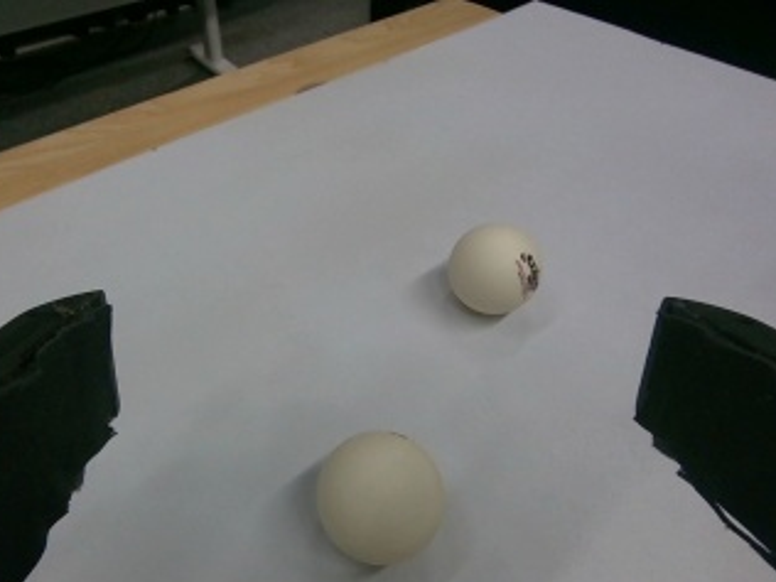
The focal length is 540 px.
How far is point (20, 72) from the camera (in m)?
1.758
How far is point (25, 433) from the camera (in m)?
0.064
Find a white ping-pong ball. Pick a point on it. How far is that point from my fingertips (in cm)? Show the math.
Where the fingertips would meet: at (372, 330), depth ≈ 11.4 cm
White ping-pong ball: at (379, 485), depth ≈ 15.5 cm
Ahead = object depth − fingertip depth = 15.5 − 11.4 = 4.1 cm
Right of the fingertips ≈ 0.6 cm
Down from the fingertips ≈ 4.8 cm
Distance = √(ahead² + right² + down²) = √(4.1² + 0.6² + 4.8²) = 6.3 cm
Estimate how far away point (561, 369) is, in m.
0.225
